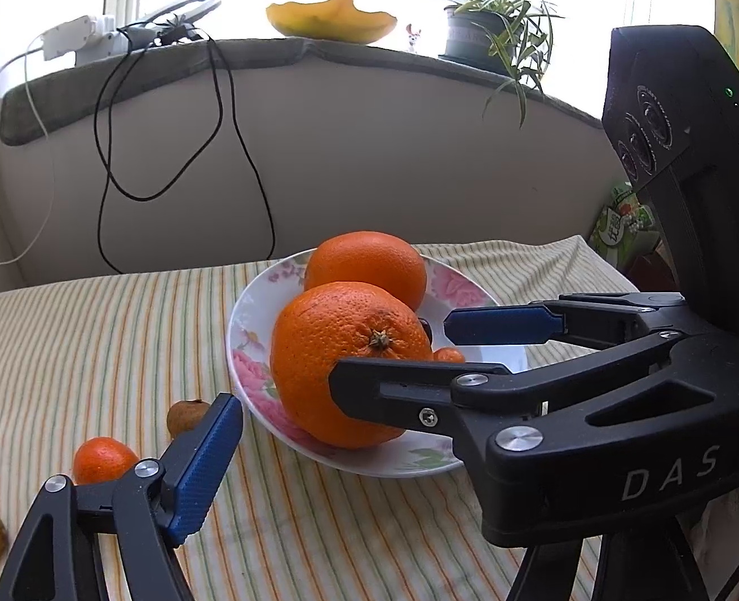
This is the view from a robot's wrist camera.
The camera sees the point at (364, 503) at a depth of 14.7 cm.
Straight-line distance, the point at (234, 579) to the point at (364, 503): 7.3 cm.
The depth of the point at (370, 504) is 14.7 cm.
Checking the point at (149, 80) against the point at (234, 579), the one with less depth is the point at (234, 579).
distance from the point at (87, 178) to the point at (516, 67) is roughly 55.4 cm
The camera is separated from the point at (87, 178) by 30.8 cm.
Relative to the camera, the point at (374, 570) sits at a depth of 12.0 cm.
